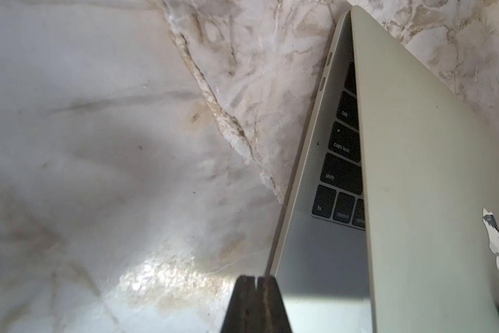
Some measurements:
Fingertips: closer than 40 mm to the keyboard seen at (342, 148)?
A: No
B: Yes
A

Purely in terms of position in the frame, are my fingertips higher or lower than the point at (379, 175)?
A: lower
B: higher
A

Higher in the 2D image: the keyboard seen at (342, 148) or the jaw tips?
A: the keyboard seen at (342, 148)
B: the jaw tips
A

